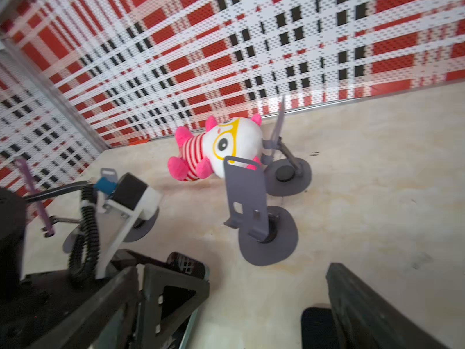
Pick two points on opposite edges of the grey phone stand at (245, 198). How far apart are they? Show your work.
Actual size ~ 13.5 cm
Opposite edges: (224, 160), (281, 260)
Apparent size = sqrt((281 - 224)**2 + (260 - 160)**2) = 115 px
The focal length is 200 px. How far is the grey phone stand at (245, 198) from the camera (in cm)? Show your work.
Distance from the camera = focal length * actual size / apparent size = 200 * 13.5 / 115 = 23.5 cm
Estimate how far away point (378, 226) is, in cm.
22.5
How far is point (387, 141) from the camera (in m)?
0.30
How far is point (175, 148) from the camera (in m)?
0.56
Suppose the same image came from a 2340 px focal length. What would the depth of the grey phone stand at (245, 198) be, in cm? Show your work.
Distance from the camera = focal length * actual size / apparent size = 2340 * 13.5 / 115 = 274.7 cm
